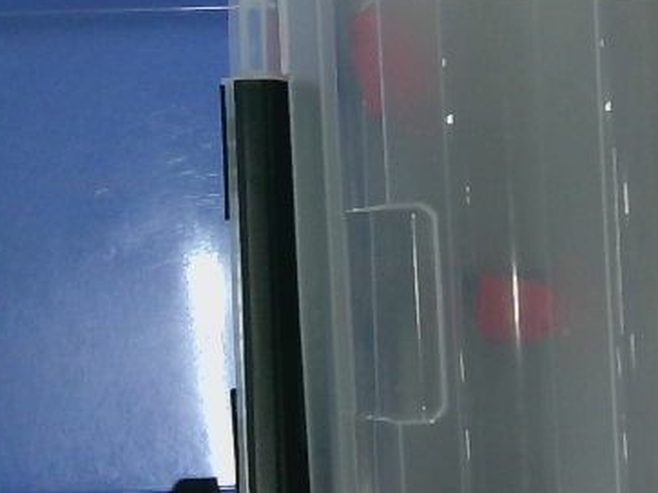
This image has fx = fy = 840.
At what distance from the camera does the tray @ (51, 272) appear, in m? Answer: 0.509 m
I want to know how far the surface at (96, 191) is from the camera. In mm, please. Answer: 503 mm
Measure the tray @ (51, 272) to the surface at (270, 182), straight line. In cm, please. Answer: 23.8 cm
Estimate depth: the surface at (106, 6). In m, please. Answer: 0.489 m
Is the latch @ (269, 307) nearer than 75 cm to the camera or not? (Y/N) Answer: Y
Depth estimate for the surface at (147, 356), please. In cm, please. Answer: 50.9 cm
